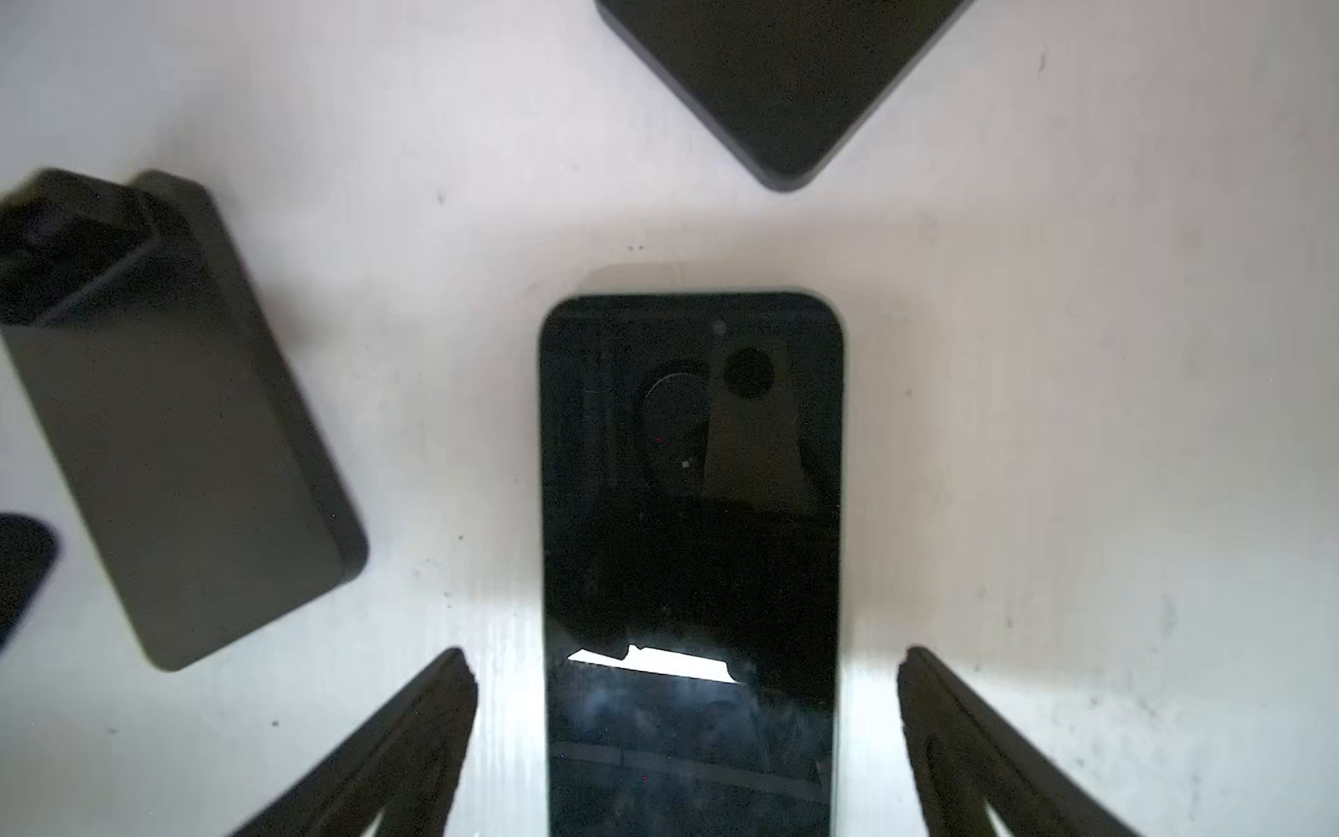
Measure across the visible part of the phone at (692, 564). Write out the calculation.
True size ≈ 7.1 cm
Endpoints: (544, 564), (838, 564)
Apparent size = 838 - 544 = 294 px
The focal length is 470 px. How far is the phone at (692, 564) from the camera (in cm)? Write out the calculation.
Distance from the camera = focal length · true size / apparent size = 470 · 7.1 / 294 = 11.4 cm
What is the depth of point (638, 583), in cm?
11.4
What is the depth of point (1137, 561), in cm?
10.7
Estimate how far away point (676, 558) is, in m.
0.113
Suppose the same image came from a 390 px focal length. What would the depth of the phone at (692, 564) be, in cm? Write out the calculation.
Distance from the camera = focal length · true size / apparent size = 390 · 7.1 / 294 = 9.4 cm
